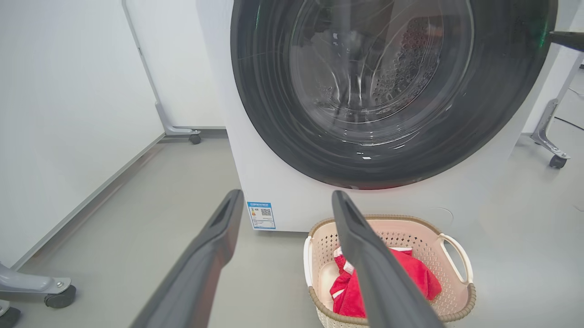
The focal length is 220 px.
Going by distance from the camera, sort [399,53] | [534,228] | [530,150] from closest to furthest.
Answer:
[399,53] < [534,228] < [530,150]

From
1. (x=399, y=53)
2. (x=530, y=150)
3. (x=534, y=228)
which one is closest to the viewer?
(x=399, y=53)

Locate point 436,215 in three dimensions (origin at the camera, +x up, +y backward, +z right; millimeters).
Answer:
(-128, -520, 339)

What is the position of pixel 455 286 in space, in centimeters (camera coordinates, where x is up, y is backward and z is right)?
(-21.9, -37.8, 28.4)

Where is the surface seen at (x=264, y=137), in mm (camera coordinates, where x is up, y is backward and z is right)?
(44, -431, -52)

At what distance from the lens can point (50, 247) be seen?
0.66 meters

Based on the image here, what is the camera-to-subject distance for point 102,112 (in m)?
0.80

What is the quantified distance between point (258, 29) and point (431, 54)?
285mm

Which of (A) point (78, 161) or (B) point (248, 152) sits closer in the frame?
(B) point (248, 152)

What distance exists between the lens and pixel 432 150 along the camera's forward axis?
0.39 metres

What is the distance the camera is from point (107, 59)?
802 mm

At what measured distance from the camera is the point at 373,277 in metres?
0.06

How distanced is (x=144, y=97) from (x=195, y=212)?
0.65 m

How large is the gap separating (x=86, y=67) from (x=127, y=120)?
24.4cm

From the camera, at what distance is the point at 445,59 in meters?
0.36

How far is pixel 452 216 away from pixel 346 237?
57.6 centimetres

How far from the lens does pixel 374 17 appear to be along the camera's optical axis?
0.36m

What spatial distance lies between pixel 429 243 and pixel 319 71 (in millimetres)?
415

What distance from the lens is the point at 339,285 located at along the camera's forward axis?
450 mm

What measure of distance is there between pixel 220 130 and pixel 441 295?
110.3 cm

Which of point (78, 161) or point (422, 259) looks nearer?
point (422, 259)

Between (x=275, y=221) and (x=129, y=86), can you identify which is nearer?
(x=275, y=221)

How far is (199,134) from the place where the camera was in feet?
3.86
